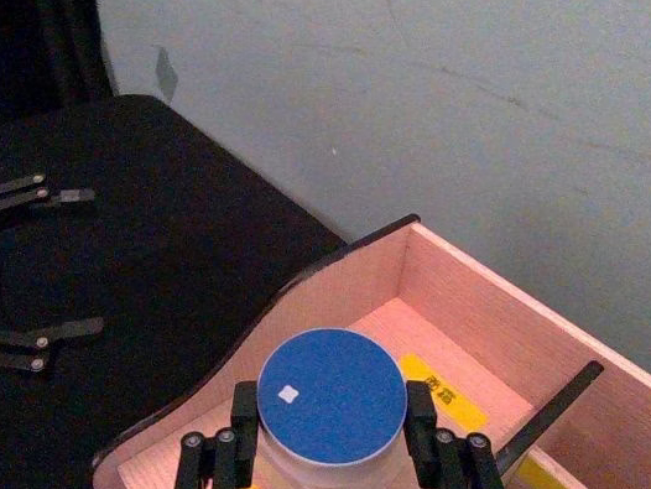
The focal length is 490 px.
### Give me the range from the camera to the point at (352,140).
Roughly 41.1 cm

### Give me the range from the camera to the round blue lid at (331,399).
Roughly 15.0 cm

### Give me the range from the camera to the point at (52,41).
Roughly 71.6 cm

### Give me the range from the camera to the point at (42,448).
Roughly 29.3 cm

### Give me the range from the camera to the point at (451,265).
Roughly 24.6 cm

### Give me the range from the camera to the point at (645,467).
Roughly 20.2 cm

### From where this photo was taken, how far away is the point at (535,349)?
Roughly 22.3 cm

